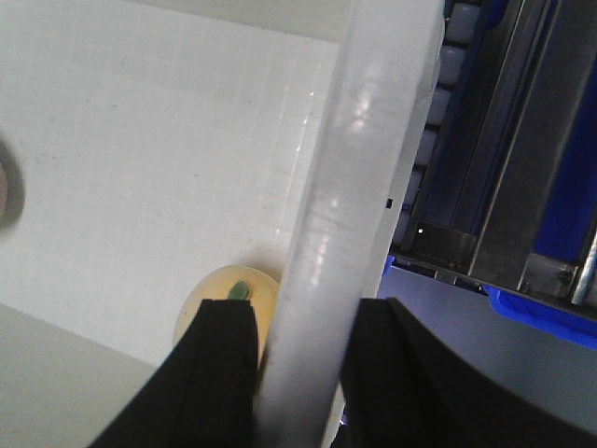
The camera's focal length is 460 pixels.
what depth is point x=233, y=379 at
Report lengths in millimetres.
I'd estimate 81 mm.
Are the camera and point x=105, y=339 separated by more than 300 mm? Write 1 for yes and 0 for no.
1
Which one is closer up, point x=406, y=160 or point x=504, y=282?
It looks like point x=406, y=160 is nearer.
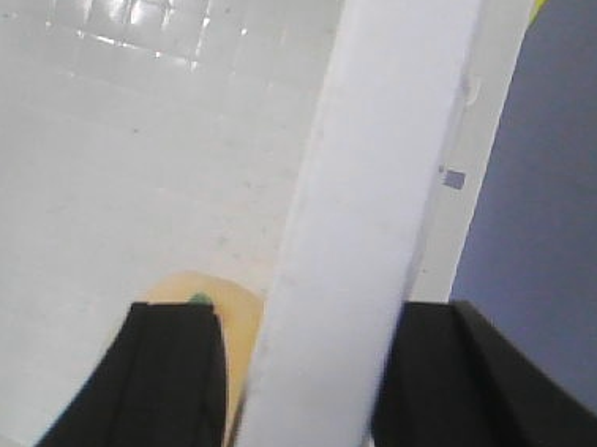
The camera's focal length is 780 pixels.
what depth is point x=286, y=82 at
Report lengths in millimetres.
I'd estimate 431 mm.
Are the camera and point x=27, y=236 separated by more than 1000 mm? Write 1 for yes and 0 for no.
0
Which one is closer up, point x=490, y=37 or point x=204, y=49?
It looks like point x=490, y=37 is nearer.
